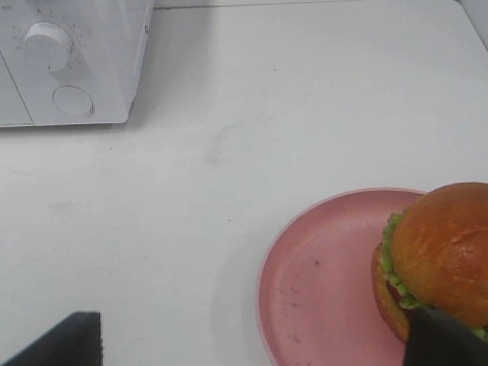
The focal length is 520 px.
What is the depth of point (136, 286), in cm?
41.1
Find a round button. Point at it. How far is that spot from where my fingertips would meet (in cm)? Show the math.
Where the fingertips would meet: pixel (254, 348), depth: about 12.0 cm
Round button: pixel (48, 44), depth: about 43.0 cm
Ahead = object depth - fingertip depth = 43.0 - 12.0 = 31.0 cm
Right of the fingertips: about -16.8 cm
Down from the fingertips: about -17.0 cm
Straight-line distance = sqrt(ahead^2 + right^2 + down^2) = sqrt(31.0^2 + (-16.8)^2 + (-17.0)^2) = 39.1 cm
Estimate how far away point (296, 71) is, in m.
0.587
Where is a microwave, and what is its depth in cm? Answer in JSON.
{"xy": [18, 54], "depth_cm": 45.6}
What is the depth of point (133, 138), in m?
0.525
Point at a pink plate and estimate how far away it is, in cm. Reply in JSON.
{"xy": [333, 349], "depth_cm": 36.2}
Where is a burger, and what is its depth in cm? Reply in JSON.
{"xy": [474, 252], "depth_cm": 29.3}
